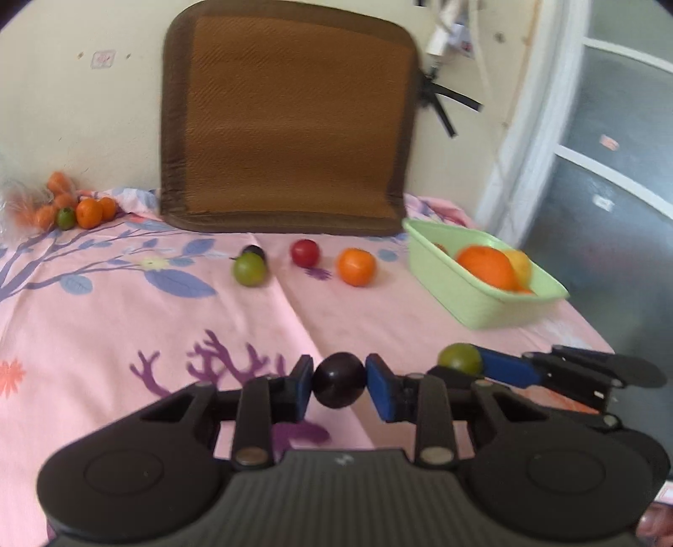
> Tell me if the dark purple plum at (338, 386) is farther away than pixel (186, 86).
Nope
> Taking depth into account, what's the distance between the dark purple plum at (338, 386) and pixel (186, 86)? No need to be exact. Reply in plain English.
Measured in 3D, the distance from the dark purple plum at (338, 386) to pixel (186, 86) is 39 cm.
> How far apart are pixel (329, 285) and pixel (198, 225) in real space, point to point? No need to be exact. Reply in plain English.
The vector from pixel (329, 285) to pixel (198, 225) has a length of 18 cm.
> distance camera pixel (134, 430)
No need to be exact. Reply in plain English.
The distance between the lens and pixel (134, 430) is 6 cm.
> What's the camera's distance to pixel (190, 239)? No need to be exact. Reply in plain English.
Along the camera's viewing axis, pixel (190, 239) is 30 cm out.
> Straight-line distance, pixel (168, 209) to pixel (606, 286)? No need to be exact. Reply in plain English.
The 3D distance between pixel (168, 209) and pixel (606, 286) comes to 71 cm.
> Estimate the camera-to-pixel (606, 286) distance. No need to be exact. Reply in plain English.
In camera coordinates, pixel (606, 286) has a depth of 41 cm.
